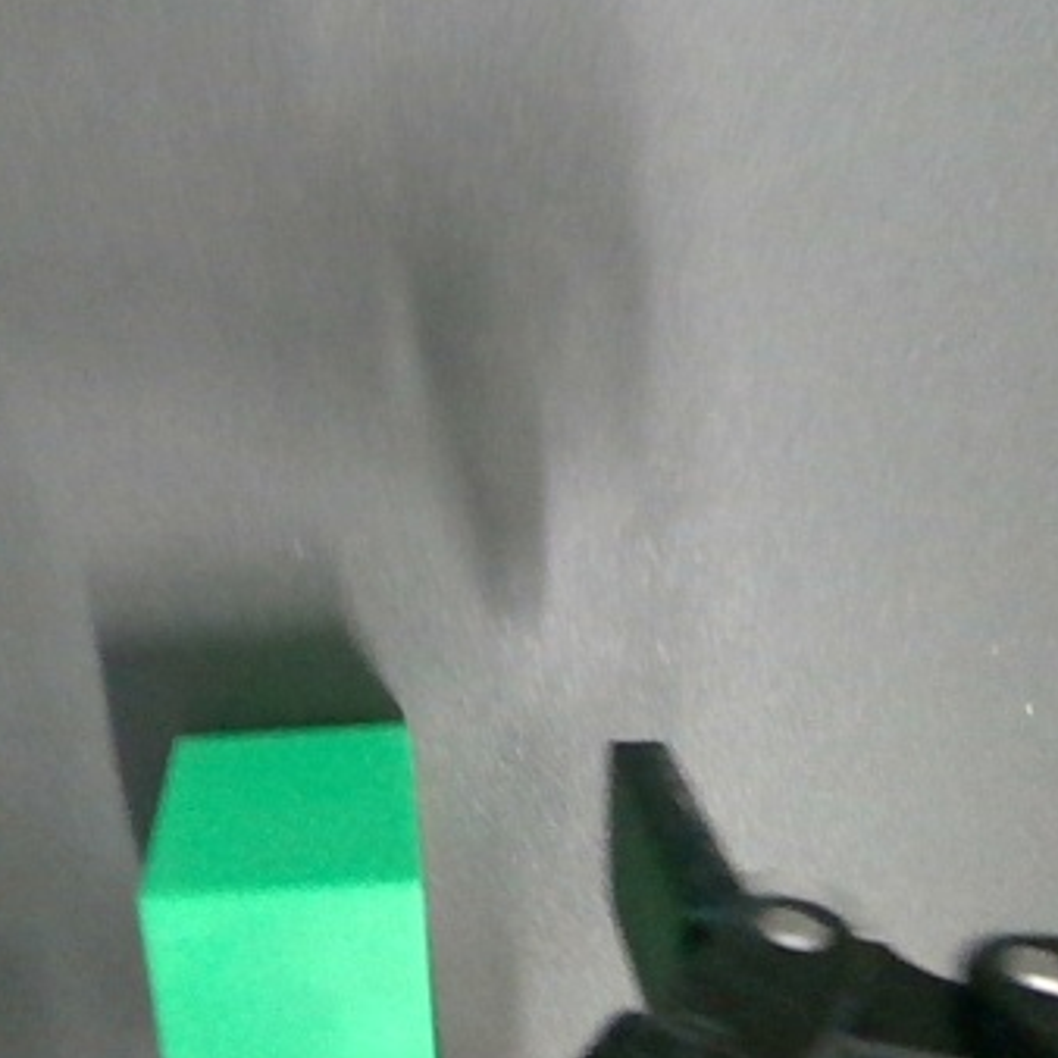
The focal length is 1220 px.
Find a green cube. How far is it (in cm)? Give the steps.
Position in the image: (283, 912)
Edges: (140, 933), (428, 909)
Size in pixels = √((428 - 140)² + (933 - 909)²) = 289 px
Actual size ≈ 3.4 cm
Distance = focal length × actual size / size in pixels = 1220 × 3.4 / 289 = 14.4 cm
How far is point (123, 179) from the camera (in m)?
0.160
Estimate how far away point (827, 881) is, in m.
0.195
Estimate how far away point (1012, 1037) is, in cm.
9.2
